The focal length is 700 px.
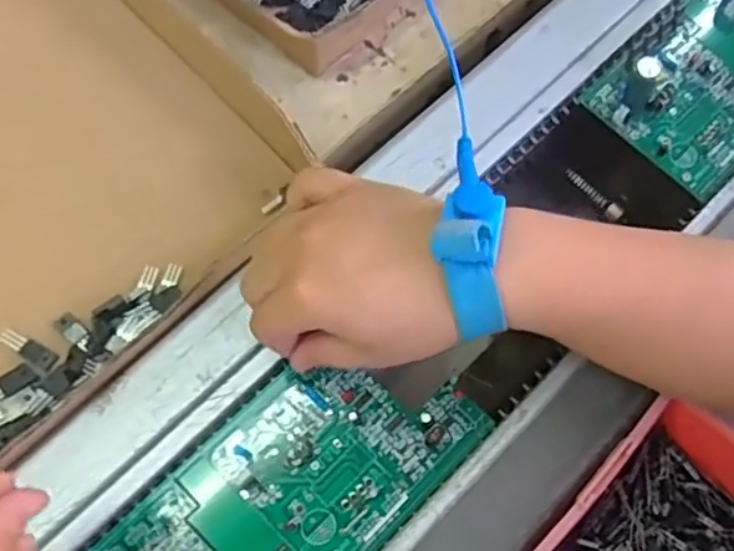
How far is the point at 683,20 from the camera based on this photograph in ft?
1.406

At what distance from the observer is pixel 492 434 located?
33.6 cm

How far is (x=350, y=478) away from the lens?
1.101ft

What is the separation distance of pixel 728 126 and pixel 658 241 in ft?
0.472

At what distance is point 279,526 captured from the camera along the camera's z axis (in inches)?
12.91

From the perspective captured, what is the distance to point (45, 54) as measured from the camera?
427 mm

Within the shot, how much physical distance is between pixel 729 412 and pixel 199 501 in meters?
0.259

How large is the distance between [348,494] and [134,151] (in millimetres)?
224

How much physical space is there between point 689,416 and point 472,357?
16.3cm

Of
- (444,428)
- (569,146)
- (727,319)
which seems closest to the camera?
(727,319)

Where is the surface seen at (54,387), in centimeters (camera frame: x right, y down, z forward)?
(-14.9, 5.6, 35.9)

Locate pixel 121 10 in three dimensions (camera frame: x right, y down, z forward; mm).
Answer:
(-134, -146, 434)

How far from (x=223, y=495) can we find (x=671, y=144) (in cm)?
31.2

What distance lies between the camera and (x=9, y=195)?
0.401m

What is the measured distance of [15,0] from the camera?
0.433 meters

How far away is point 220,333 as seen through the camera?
0.354 metres

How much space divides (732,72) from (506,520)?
0.302 meters

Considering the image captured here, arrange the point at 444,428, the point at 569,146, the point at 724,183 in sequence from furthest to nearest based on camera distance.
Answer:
the point at 569,146, the point at 724,183, the point at 444,428

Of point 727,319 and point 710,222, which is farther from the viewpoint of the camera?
point 710,222

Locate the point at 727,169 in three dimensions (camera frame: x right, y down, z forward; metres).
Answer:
(0.210, -0.062, 0.391)

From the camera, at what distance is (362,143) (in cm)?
42.8

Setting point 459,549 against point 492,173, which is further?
point 492,173

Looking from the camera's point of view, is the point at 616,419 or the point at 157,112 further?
the point at 157,112
